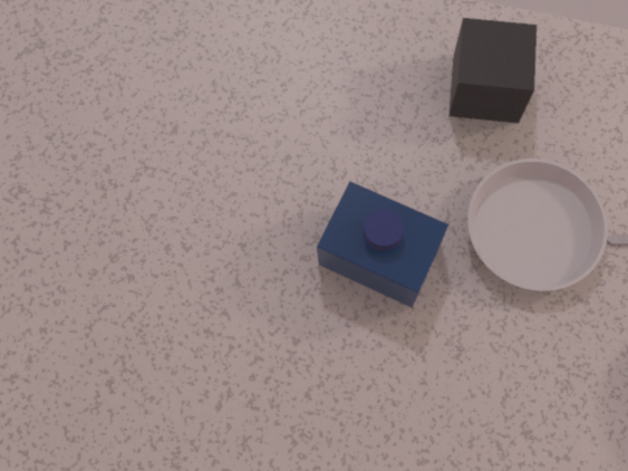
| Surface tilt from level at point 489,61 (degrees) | 0 deg |
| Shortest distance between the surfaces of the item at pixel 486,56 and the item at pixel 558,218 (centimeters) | 3.0 cm |
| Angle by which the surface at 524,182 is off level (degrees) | 0 deg |
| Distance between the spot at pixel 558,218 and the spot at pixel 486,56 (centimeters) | 10.6 cm |
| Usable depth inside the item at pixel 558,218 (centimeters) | 1.2 cm |
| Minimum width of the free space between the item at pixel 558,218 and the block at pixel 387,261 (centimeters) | 1.5 cm |
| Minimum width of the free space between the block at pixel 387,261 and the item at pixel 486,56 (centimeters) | 8.0 cm |
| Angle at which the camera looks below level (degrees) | 72 deg |
